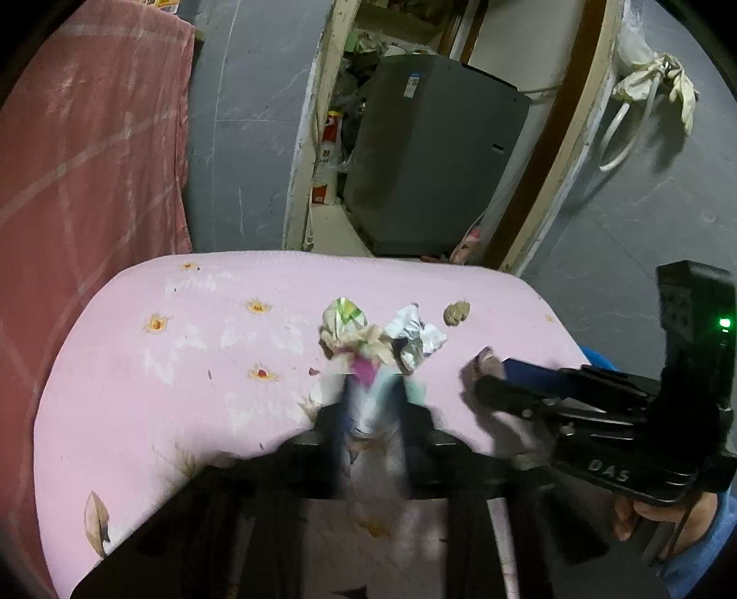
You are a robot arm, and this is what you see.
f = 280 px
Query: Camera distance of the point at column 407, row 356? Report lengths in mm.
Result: 170 millimeters
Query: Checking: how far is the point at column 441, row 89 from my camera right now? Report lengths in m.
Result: 0.688 meters
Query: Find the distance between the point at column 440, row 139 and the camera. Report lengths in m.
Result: 0.833 meters
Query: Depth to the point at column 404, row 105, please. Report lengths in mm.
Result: 799 millimeters
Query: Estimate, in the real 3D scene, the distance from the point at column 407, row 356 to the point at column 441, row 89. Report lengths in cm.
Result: 93.1 centimeters
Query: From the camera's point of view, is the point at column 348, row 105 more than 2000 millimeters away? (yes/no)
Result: no
